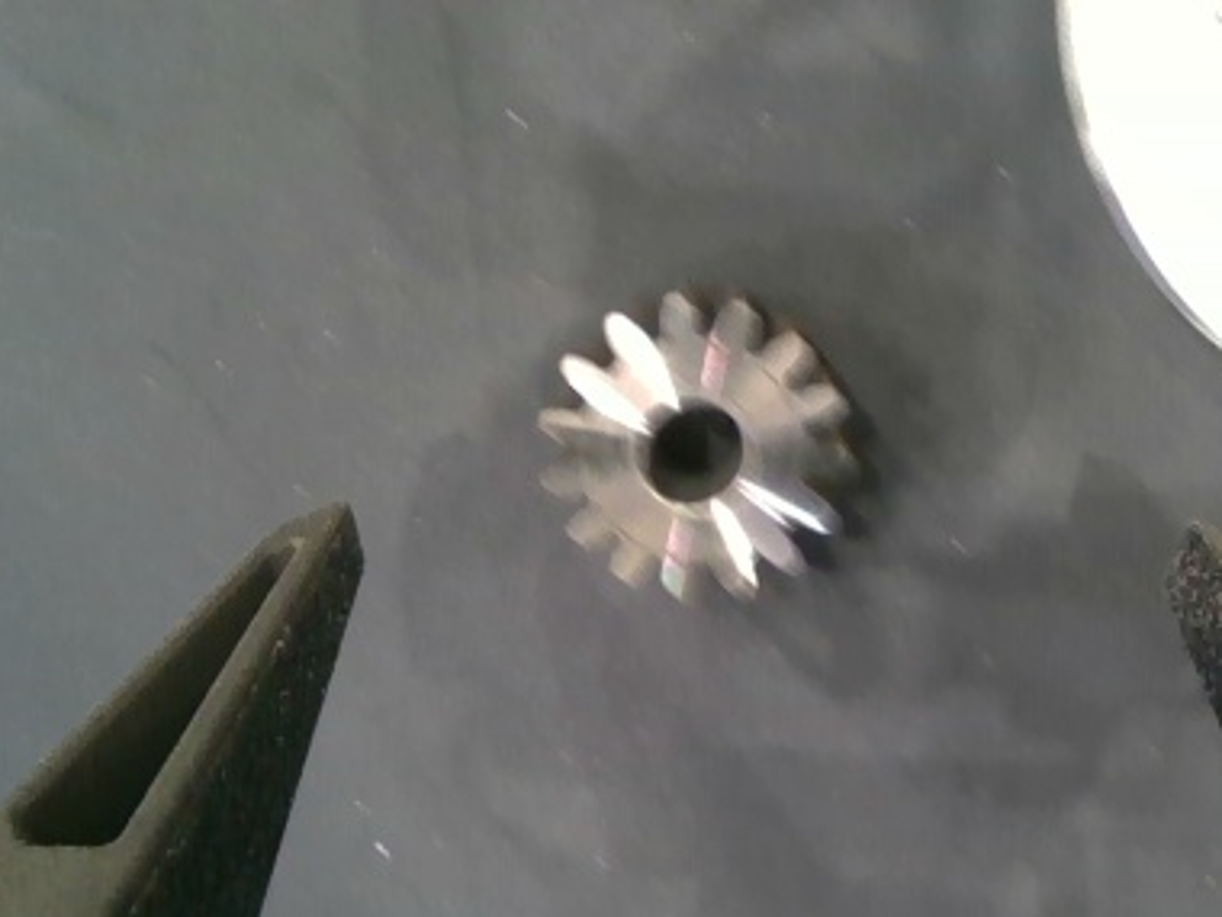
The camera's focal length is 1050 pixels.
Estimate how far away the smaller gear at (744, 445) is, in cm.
14.8
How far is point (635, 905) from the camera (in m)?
0.204
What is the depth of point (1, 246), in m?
0.166
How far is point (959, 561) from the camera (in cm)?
17.7
